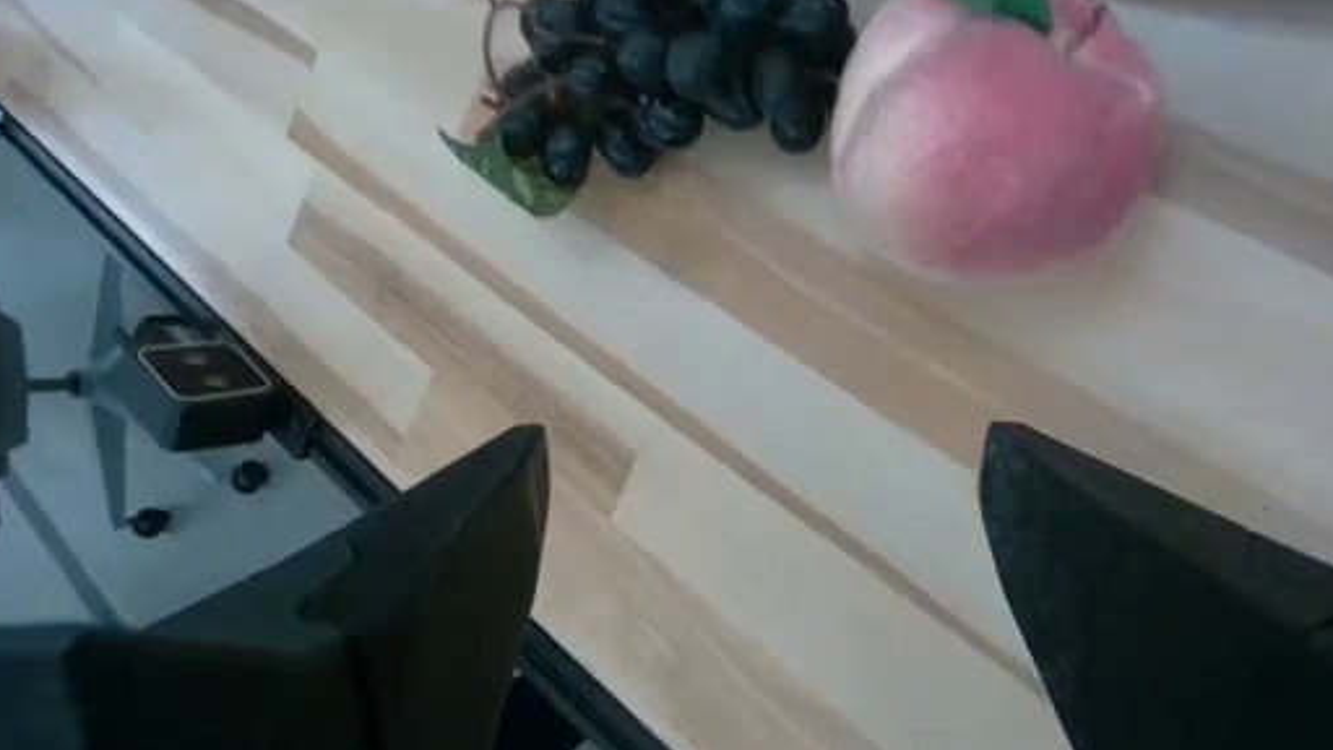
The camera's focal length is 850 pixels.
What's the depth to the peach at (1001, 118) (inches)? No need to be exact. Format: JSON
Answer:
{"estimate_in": 7}
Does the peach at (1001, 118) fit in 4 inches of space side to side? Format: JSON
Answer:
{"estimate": true}
